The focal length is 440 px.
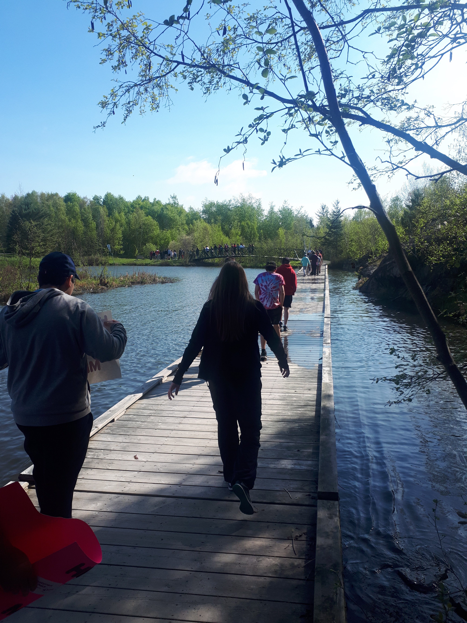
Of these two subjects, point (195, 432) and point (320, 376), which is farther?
point (320, 376)

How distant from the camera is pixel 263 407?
590 centimetres

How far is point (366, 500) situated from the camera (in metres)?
5.09

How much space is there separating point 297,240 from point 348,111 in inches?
2620

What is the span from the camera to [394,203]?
57000 millimetres

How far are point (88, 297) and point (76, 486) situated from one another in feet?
80.4

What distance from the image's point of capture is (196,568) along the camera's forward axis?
2654 mm

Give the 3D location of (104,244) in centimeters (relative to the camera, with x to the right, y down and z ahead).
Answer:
(-2239, -1167, 7556)

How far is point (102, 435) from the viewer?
4867 mm

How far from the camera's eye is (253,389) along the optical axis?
3197 millimetres

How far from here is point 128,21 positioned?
10.6 ft

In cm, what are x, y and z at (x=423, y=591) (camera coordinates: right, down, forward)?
(156, 230, 359)

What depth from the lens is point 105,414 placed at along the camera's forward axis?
5.35 meters

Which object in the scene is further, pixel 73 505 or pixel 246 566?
pixel 73 505

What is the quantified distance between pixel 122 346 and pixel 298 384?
498 centimetres

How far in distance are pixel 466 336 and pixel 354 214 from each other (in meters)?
62.5

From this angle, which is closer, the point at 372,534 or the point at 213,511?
the point at 213,511

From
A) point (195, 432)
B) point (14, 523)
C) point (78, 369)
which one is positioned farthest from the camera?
point (195, 432)

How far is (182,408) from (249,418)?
2.81 meters

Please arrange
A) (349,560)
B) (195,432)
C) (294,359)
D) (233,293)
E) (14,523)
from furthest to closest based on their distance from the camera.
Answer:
(294,359) > (195,432) > (349,560) > (233,293) > (14,523)

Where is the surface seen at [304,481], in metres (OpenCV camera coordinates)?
(0.61, 1.46, 3.75)

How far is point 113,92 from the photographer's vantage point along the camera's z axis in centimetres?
350

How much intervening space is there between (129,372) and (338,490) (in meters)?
7.99
